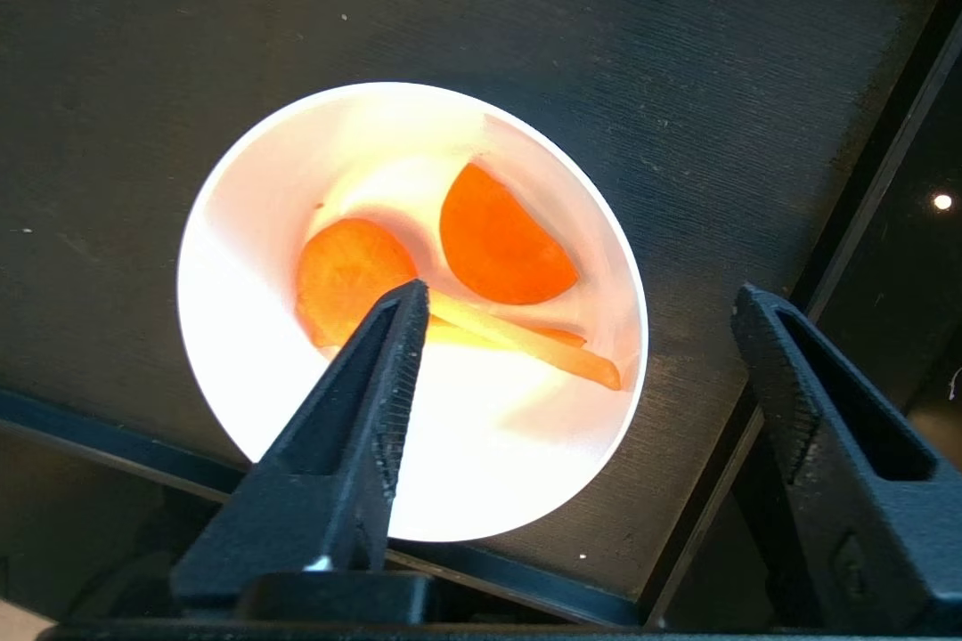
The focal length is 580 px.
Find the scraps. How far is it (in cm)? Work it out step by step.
Pixel: (501, 247)
Edge pixels: (446, 194), (544, 300)
Span in the image = √((544 − 446)² + (300 − 194)²) = 144 px
Physical span ≈ 4.4 cm
Distance from the camera = focal length × physical span ÷ span in the image = 580 × 4.4 ÷ 144 = 17.7 cm
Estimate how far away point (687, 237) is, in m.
0.177
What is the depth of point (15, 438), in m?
0.239
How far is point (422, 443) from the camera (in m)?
0.190
